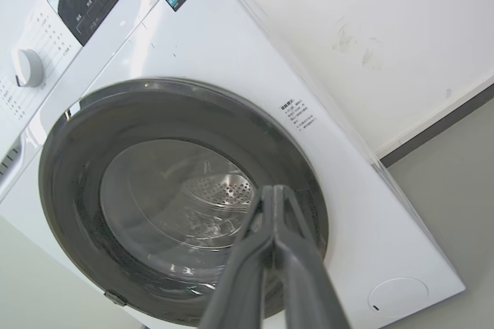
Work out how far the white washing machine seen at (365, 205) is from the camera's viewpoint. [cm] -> About 48 centimetres from the camera.
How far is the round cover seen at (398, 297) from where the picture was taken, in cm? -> Roughly 57 centimetres from the viewpoint.
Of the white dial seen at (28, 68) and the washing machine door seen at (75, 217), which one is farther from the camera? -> My answer is the washing machine door.
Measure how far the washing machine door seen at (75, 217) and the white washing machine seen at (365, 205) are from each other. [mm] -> Roughly 503 millimetres in a straight line.
